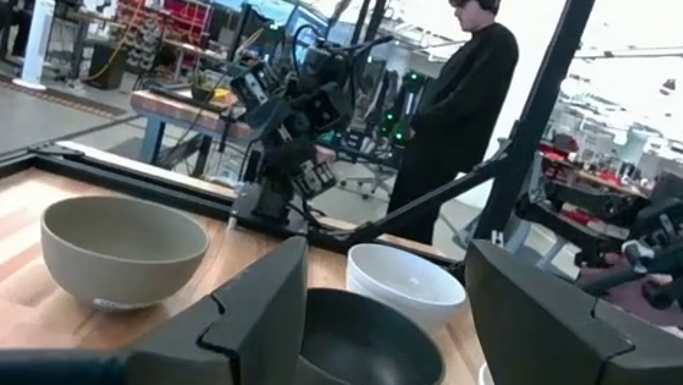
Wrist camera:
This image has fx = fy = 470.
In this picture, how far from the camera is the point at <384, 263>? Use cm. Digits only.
64.2
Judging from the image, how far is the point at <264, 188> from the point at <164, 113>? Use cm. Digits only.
112.5
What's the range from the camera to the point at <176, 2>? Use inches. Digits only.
184.1
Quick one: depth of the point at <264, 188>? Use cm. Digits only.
76.6
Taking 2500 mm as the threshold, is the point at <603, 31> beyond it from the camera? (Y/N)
Y
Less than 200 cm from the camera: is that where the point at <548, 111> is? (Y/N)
Y
